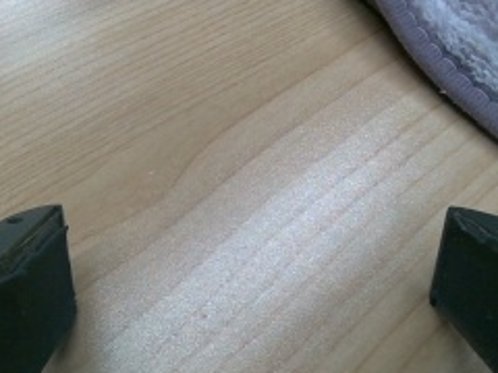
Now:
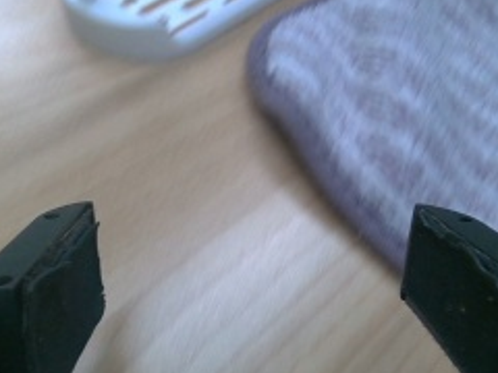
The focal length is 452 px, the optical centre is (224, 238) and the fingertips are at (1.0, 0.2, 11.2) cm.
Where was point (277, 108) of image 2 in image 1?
out of view
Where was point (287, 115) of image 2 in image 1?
out of view
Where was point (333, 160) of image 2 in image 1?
[414, 12]
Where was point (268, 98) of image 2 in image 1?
out of view
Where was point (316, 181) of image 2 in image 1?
[395, 35]
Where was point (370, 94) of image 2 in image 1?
out of view
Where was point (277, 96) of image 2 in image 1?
out of view
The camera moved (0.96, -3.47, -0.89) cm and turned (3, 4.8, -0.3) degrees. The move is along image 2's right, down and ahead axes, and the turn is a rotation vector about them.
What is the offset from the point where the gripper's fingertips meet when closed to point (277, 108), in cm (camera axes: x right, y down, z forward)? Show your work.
In image 1: out of view, so can't triangulate
Estimated depth ≈ 15.9 cm
Right of the camera = (x - centre x) × depth / focal length = (277 - 224) × 15.9 / 452 = 1.9 cm
Down from the camera = (y - centre y) × depth / focal length = (108 - 238) × 15.9 / 452 = -4.6 cm
From the fingertips = (right, down, depth) - fingertips = (1.9, -4.6, 15.9) - (1.0, 0.2, 11.2) = (0.9, -4.8, 4.7) cm
Is that point where the fingertips would close? no
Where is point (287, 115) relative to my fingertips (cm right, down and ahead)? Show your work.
In image 1: out of view, so can't triangulate
Estimated depth ≈ 15.6 cm
Right of the camera = (x - centre x) × depth / focal length = (287 - 224) × 15.6 / 452 = 2.2 cm
Down from the camera = (y - centre y) × depth / focal length = (115 - 238) × 15.6 / 452 = -4.2 cm
From the fingertips = (right, down, depth) - fingertips = (2.2, -4.2, 15.6) - (1.0, 0.2, 11.2) = (1.2, -4.4, 4.4) cm
Is that point where the fingertips would close? no
